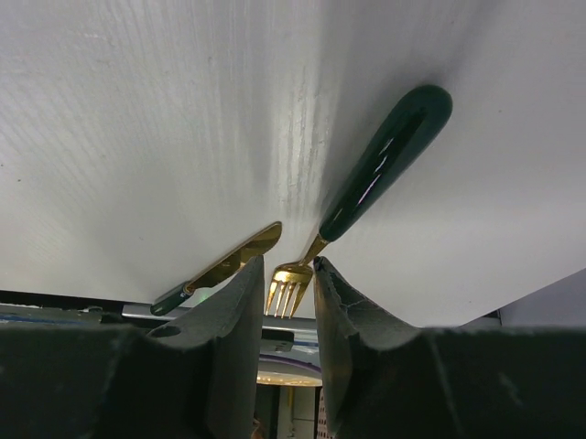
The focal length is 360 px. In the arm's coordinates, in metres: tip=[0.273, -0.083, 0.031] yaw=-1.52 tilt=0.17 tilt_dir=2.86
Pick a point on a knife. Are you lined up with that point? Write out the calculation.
Knife: pixel (263, 241)
Where the gripper would land: (291, 218)
Error right in the image ≈ -0.013 m
Error up in the image ≈ -0.024 m
Image right, in the arm's axes = (cos(yaw), sin(yaw)) = (cos(-1.52), sin(-1.52)) = (0.051, -0.999)
Image up, in the arm's axes = (-sin(yaw), cos(yaw)) = (0.999, 0.051)
Move = error right × image right + error up × image up = -0.013 × (0.051, -0.999) + (-0.024) × (0.999, 0.051) = (-0.025, 0.012) m
Goal = tip + move = (0.273, -0.083) + (-0.025, 0.012) = (0.248, -0.071) m
Length of the move = √((-0.025)² + 0.012²) = 0.028 m
Lined up (within 0.02 m)? 0.028 ≥ 0.02, so no
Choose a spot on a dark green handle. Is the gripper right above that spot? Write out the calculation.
Dark green handle: pixel (422, 112)
Where the gripper would land: (291, 218)
Error right in the image ≈ 0.035 m
Error up in the image ≈ 0.072 m
Image right, in the arm's axes = (cos(yaw), sin(yaw)) = (cos(-1.52), sin(-1.52)) = (0.051, -0.999)
Image up, in the arm's axes = (-sin(yaw), cos(yaw)) = (0.999, 0.051)
Move = error right × image right + error up × image up = 0.035 × (0.051, -0.999) + 0.072 × (0.999, 0.051) = (0.074, -0.031) m
Goal = tip + move = (0.273, -0.083) + (0.074, -0.031) = (0.347, -0.114) m
Length of the move = √(0.074² + (-0.031)²) = 0.080 m
Lined up (within 0.02 m)? 0.080 ≥ 0.02, so no
